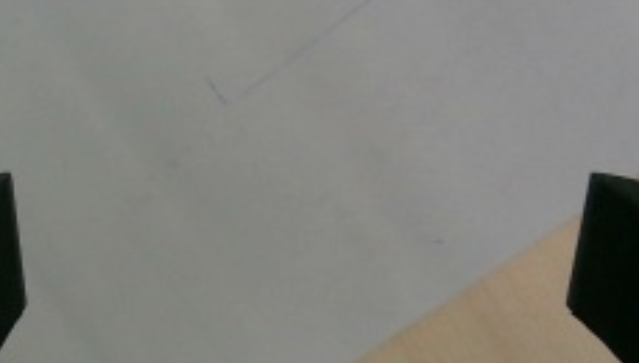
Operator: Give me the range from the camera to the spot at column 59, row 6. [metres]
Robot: 0.274 m
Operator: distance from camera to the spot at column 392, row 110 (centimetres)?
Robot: 30.4 cm
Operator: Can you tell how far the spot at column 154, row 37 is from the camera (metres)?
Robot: 0.283 m
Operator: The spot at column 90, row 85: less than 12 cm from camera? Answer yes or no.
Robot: No
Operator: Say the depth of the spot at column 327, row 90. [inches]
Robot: 11.8 in
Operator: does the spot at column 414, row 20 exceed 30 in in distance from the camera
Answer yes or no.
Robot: No
